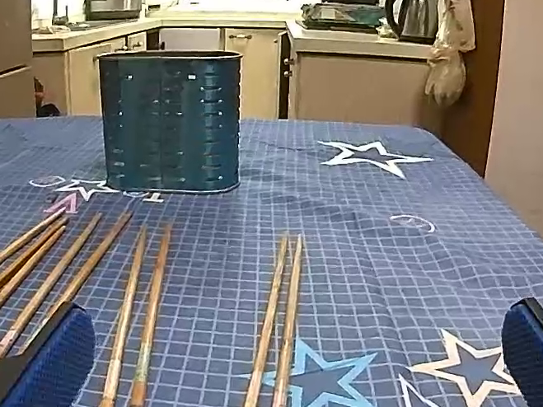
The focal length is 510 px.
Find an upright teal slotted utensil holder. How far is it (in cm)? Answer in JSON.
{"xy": [170, 122], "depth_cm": 50.2}
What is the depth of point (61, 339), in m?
0.093
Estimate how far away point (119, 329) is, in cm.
28.4
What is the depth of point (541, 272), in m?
0.372
